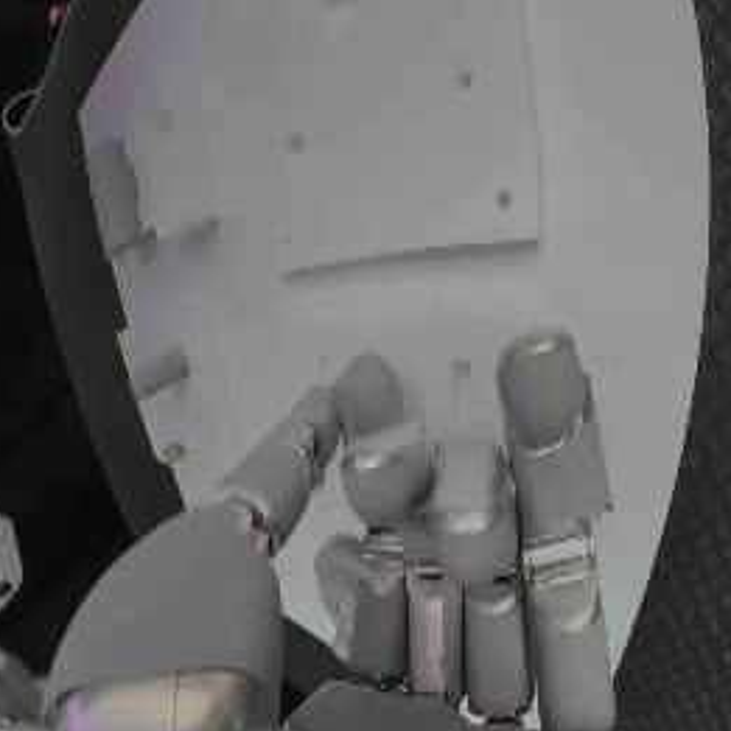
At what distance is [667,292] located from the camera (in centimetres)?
9.2

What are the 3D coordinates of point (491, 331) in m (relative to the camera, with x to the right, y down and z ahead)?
(0.041, -0.010, 0.122)

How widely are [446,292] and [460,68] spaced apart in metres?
0.06

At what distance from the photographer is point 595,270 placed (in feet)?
0.34

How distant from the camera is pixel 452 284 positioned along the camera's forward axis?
0.429ft

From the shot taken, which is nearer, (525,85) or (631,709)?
(525,85)

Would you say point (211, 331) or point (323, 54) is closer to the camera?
point (323, 54)

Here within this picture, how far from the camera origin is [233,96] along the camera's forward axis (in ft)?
0.52

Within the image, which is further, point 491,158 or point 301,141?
point 301,141

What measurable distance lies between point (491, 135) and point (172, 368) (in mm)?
195

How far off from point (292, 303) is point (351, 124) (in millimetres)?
70

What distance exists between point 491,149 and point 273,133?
3.54 inches

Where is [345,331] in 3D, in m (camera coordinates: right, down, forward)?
(-0.008, -0.011, 0.158)

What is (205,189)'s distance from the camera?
7.07 inches

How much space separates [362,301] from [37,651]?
1.42 meters

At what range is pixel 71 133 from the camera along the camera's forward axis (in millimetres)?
291

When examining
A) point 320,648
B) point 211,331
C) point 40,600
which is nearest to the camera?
point 211,331

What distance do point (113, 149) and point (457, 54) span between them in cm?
20.3

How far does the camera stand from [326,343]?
166mm

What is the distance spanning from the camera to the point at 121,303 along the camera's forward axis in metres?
0.29

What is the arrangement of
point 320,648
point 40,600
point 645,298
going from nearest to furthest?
1. point 645,298
2. point 320,648
3. point 40,600

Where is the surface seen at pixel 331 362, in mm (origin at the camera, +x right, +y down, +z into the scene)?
(-14, -1, 165)

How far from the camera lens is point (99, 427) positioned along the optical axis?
0.48 meters
